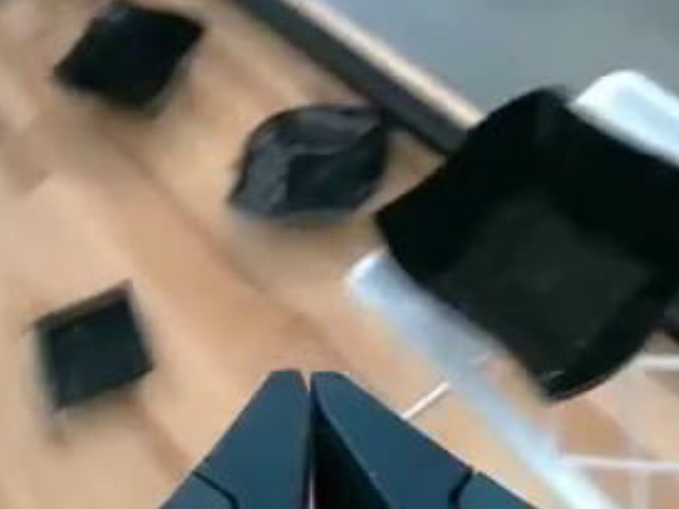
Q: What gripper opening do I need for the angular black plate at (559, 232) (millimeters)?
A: I'd say 84 millimeters.
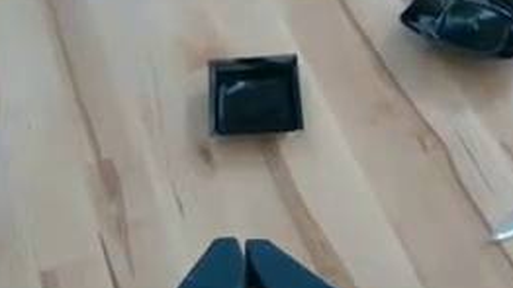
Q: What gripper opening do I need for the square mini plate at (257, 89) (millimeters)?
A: I'd say 63 millimeters.
